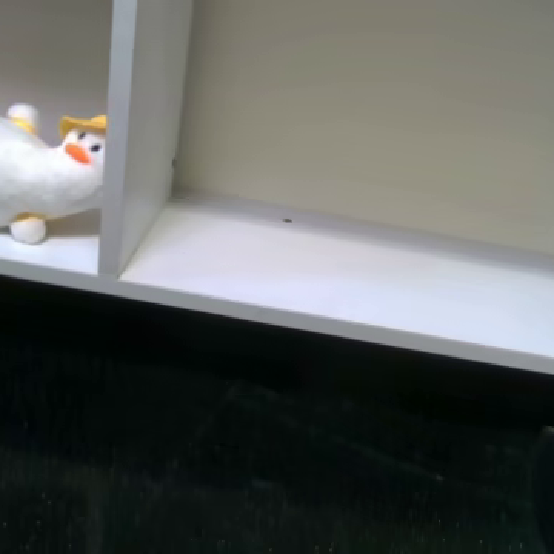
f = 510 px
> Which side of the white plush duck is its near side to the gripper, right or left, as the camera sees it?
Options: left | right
right
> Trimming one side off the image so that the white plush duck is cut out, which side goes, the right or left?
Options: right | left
left
